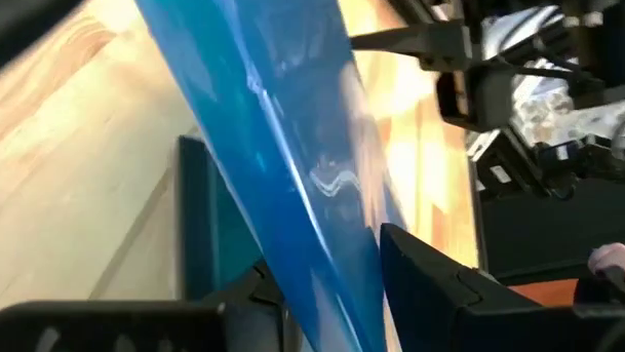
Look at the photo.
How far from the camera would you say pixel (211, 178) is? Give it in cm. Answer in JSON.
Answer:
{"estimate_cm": 14.2}
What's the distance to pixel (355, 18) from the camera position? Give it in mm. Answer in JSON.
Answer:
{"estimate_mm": 311}
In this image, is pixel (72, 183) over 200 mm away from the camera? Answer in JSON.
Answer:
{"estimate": false}
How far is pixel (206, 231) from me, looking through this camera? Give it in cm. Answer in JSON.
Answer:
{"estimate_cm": 13.3}
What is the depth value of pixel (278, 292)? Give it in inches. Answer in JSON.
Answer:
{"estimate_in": 2.5}
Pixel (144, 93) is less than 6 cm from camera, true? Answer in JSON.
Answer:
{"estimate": false}
